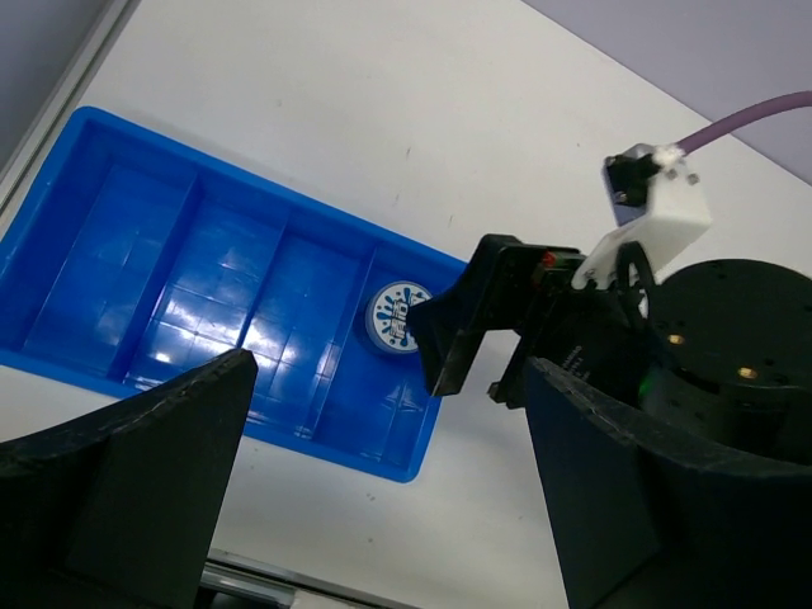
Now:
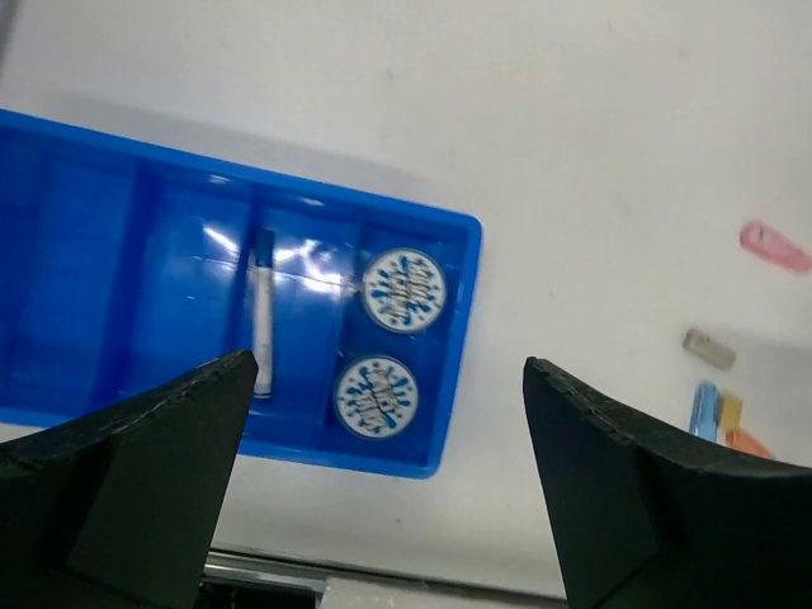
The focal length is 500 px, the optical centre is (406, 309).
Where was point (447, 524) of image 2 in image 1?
[409, 545]
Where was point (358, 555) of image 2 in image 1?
[323, 566]
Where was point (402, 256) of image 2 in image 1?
[407, 288]
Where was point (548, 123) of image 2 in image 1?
[527, 208]
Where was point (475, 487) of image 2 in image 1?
[438, 512]
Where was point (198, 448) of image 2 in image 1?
on the gripper
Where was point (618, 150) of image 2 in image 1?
[580, 238]
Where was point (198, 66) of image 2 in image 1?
[254, 115]
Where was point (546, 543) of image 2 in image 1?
[496, 575]
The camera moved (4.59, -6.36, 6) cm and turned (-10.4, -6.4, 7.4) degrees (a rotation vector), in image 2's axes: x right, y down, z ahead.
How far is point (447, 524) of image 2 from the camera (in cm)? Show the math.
Same point in image 1: (409, 545)
Lens distortion: small
Without the rotation = (409, 545) rotated by (10.4, 6.4, -7.4) degrees = (486, 438)
Disparity in y = 438 − 524 = -86 px
Pixels from centre = 438 − 309 = 129 px
Depth = (focal length × move down − pixels from centre × move ahead) / disparity = (500 × (-6.36) − 129 × 6) / (-86) = (-3180 − 774) / (-86) = -3954 / (-86) = 46.0 cm
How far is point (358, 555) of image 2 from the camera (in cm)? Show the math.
Same point in image 1: (323, 566)
Lens distortion: small
Without the rotation = (323, 566) rotated by (10.4, 6.4, -7.4) degrees = (409, 463)
Disparity in y = 463 − 555 = -92 px
Pixels from centre = 463 − 309 = 154 px
Depth = (focal length × move down − pixels from centre × move ahead) / disparity = (500 × (-6.36) − 154 × 6) / (-92) = (-3180 − 924) / (-92) = -4104 / (-92) = 44.6 cm
